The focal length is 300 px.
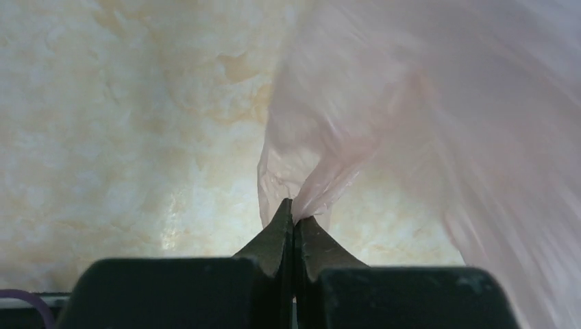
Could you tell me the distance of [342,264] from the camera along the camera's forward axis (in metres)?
0.033

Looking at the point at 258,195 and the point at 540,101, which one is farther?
the point at 540,101

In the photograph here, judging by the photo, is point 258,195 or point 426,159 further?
point 426,159

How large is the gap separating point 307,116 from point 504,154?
11.07 inches

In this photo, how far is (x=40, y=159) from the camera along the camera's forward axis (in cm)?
24.9

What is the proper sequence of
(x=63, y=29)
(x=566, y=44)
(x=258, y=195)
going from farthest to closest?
1. (x=566, y=44)
2. (x=258, y=195)
3. (x=63, y=29)

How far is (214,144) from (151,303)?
0.280m

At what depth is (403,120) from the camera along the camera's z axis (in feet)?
1.222

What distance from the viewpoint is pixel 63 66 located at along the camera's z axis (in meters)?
0.243

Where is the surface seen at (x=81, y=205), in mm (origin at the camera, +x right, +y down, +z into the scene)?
(-194, 37, 267)

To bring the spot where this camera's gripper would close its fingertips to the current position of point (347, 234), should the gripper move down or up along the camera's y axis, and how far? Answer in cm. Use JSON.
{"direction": "down", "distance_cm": 7.1}

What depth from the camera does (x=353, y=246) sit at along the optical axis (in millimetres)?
389

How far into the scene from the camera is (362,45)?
1.099 ft

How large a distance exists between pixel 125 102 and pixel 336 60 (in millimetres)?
217

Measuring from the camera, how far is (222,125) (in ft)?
0.980

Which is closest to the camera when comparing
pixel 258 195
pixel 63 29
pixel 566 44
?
pixel 63 29

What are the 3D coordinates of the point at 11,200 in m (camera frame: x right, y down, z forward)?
(-0.239, 0.030, 0.247)

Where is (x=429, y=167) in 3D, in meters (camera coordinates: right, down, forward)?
(0.182, 0.004, 0.399)

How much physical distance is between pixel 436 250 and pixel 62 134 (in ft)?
1.595

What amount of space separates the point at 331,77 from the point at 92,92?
23.2 centimetres

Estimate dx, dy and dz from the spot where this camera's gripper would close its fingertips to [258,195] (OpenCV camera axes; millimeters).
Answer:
(-41, 14, 178)

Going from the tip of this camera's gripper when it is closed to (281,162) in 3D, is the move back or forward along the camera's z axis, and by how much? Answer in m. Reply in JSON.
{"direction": "forward", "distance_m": 0.182}

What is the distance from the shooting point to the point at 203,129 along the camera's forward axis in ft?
0.961

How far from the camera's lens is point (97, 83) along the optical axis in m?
0.254

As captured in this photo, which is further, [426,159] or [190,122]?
[426,159]

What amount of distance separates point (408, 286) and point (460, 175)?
431 mm

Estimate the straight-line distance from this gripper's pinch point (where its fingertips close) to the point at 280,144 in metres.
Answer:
0.184
